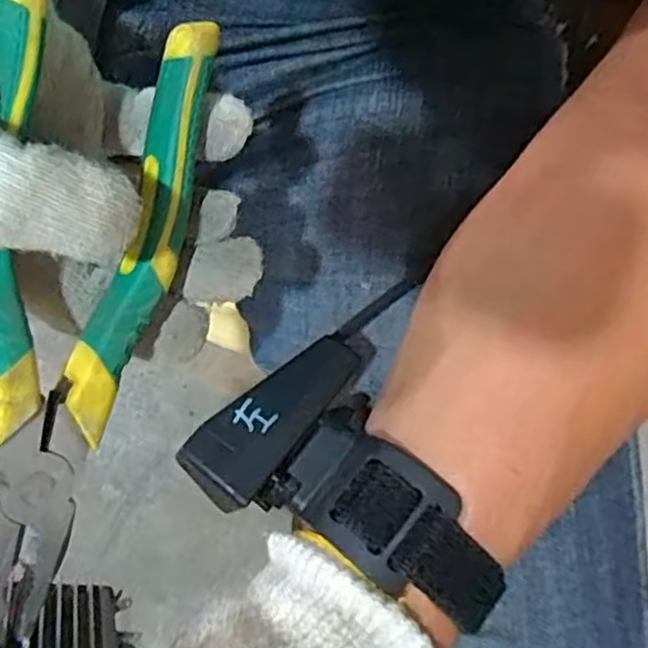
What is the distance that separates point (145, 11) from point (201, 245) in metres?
0.138

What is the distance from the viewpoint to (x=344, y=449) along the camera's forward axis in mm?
253

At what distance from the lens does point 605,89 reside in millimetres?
270

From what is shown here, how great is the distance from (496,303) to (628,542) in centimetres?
10.6

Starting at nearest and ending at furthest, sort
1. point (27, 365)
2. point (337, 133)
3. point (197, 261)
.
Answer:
point (27, 365) < point (197, 261) < point (337, 133)

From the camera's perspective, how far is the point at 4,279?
7.74 inches

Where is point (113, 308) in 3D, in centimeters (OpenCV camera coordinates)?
(-6.8, -0.5, 22.1)

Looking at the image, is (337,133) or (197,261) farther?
(337,133)

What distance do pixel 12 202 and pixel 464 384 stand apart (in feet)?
0.491

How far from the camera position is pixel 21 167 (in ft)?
0.571

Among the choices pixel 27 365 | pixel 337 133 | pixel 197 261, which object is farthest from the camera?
pixel 337 133

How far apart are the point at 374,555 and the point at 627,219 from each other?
132 millimetres

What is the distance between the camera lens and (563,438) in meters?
0.240

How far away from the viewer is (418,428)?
245 mm

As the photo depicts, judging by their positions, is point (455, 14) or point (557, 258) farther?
point (455, 14)

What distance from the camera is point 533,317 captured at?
24.8 centimetres

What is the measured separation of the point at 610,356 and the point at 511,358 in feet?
0.091

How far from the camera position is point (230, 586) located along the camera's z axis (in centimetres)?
72.7

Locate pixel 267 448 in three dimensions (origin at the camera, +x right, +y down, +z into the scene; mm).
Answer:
(-22, 41, 249)

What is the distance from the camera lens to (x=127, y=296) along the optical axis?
0.727 feet

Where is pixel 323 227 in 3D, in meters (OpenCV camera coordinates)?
(-0.003, -0.044, 0.326)

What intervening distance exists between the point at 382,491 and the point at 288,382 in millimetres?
53
